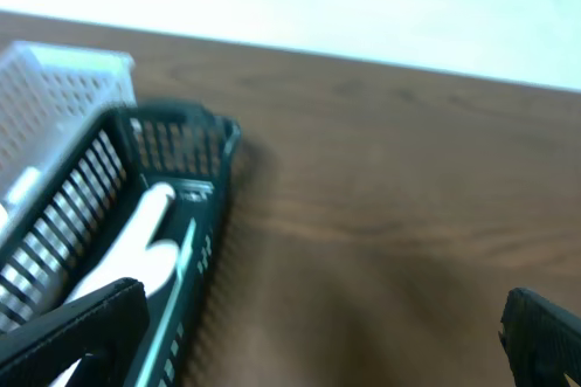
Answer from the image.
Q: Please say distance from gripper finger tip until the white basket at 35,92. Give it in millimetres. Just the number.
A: 445
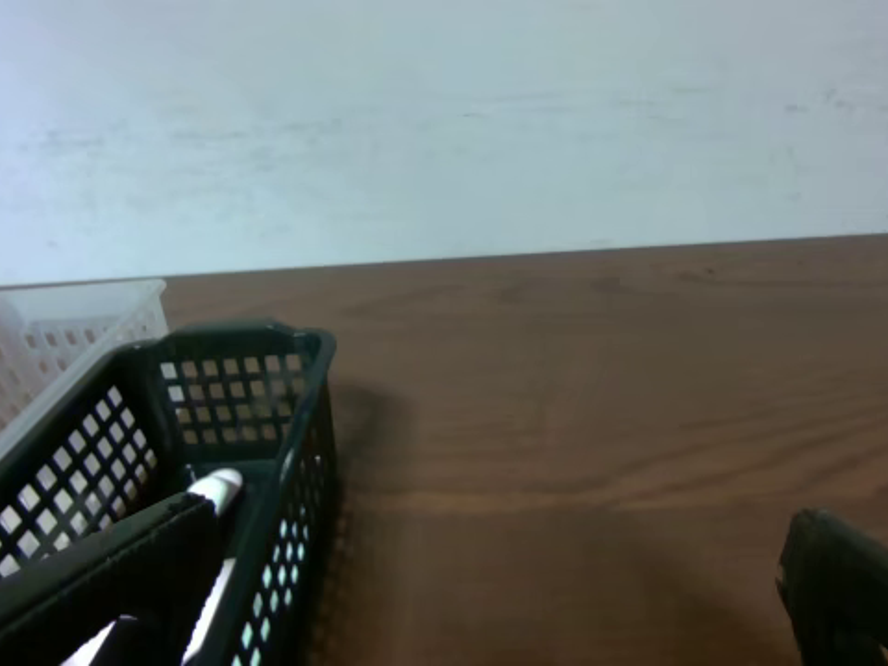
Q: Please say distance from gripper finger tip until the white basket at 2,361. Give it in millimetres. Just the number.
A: 432
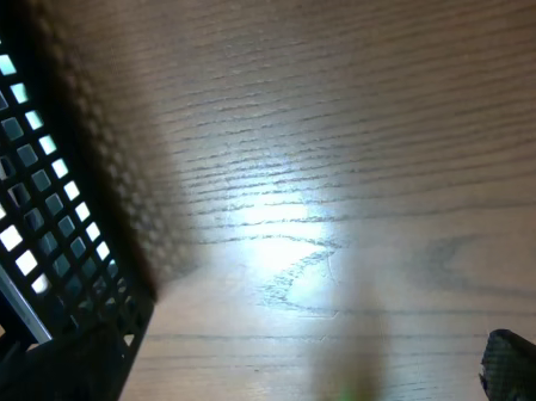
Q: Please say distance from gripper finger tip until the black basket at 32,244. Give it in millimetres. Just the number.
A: 132
